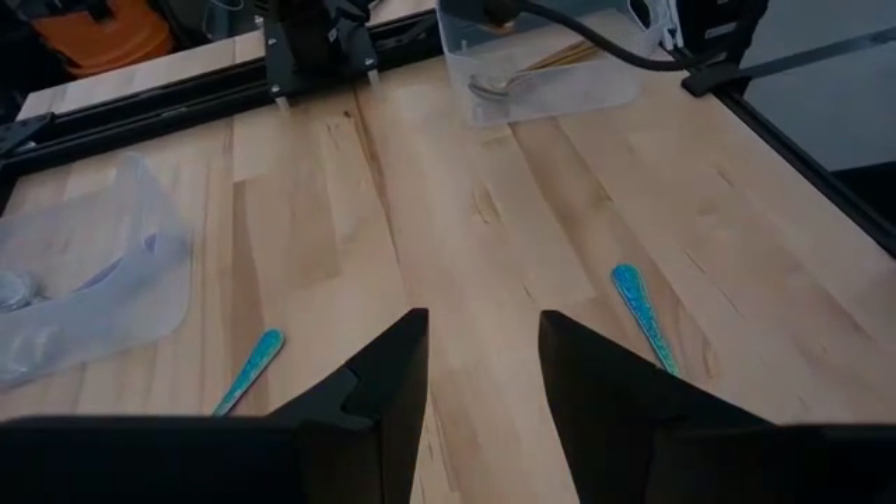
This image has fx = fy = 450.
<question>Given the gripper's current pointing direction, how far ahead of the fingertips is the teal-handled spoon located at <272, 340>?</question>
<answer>201 millimetres</answer>
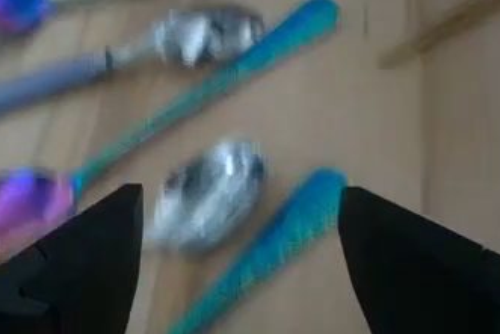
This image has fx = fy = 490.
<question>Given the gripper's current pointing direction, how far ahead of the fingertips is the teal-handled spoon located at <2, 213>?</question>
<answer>72 millimetres</answer>
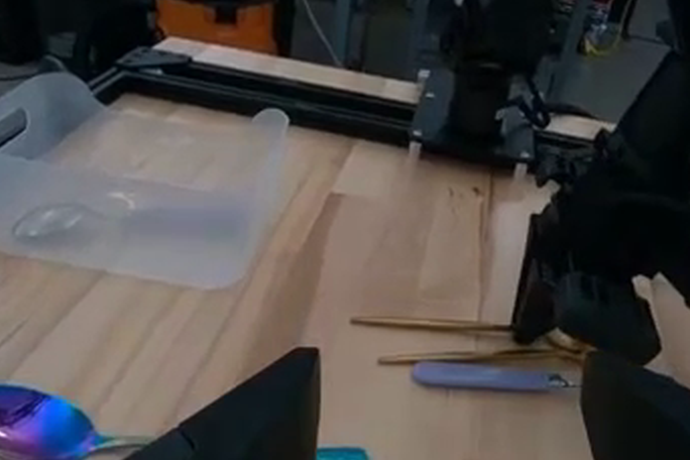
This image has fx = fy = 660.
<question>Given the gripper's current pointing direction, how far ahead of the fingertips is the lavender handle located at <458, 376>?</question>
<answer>264 millimetres</answer>
